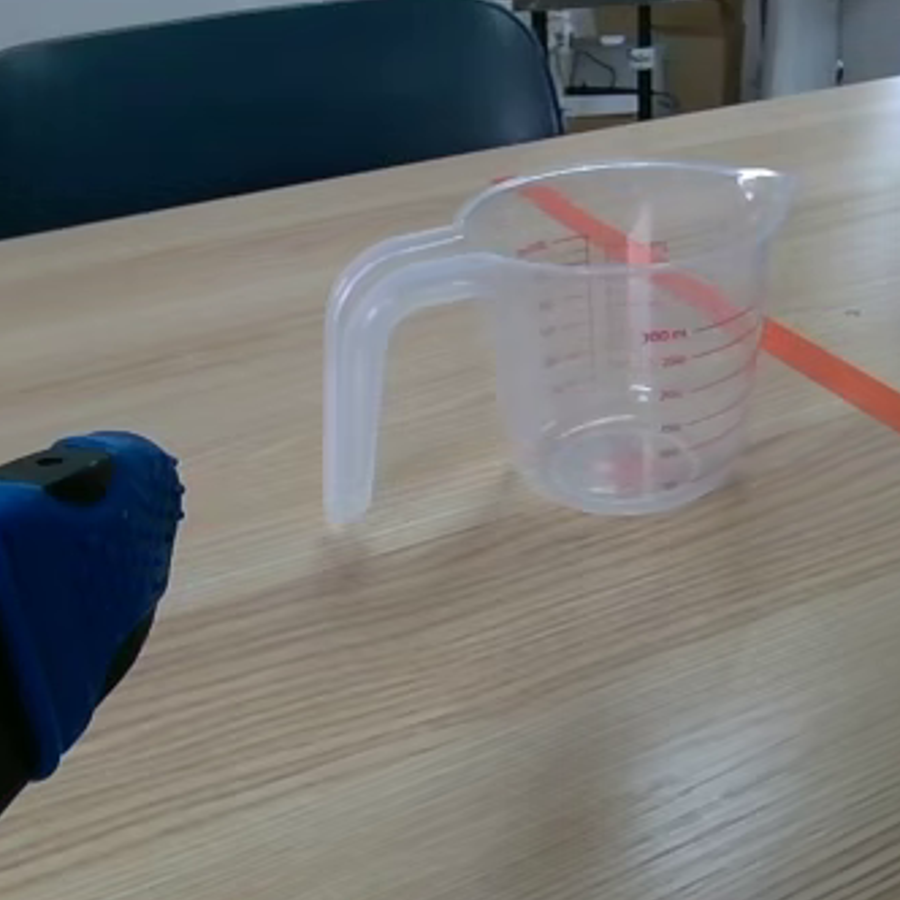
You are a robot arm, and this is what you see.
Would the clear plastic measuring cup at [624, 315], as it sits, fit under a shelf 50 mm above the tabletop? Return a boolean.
false
